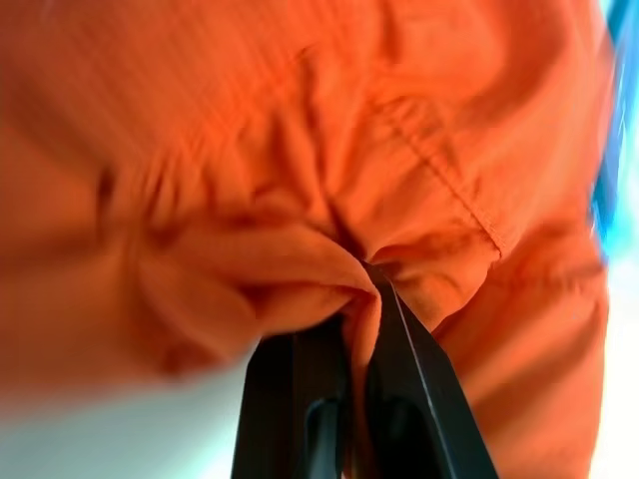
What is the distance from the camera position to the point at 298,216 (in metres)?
0.073

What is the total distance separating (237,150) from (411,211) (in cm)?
3.8

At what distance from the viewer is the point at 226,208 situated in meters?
0.069

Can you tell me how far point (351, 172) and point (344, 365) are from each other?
0.038 m

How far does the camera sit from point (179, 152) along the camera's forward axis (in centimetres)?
6.5

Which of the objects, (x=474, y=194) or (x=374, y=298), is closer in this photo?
(x=374, y=298)

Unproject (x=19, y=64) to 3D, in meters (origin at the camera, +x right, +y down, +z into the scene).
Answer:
(-0.057, -0.034, 0.075)

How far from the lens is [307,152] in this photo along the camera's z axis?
0.074m

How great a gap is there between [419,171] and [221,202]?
0.043 metres

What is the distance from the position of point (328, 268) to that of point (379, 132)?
34mm

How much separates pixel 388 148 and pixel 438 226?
0.021 metres

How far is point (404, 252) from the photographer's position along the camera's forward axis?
8.6 centimetres

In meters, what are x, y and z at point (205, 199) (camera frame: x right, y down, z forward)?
(-0.019, -0.007, 0.068)

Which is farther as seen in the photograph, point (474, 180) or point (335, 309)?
point (474, 180)

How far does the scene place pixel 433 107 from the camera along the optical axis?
8.8cm

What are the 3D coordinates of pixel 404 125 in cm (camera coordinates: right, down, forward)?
(1.9, -2.5, 8.5)

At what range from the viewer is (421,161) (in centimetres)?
8.5

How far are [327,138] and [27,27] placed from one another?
0.205ft

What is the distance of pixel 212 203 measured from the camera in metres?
0.068

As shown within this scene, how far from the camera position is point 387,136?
83 mm
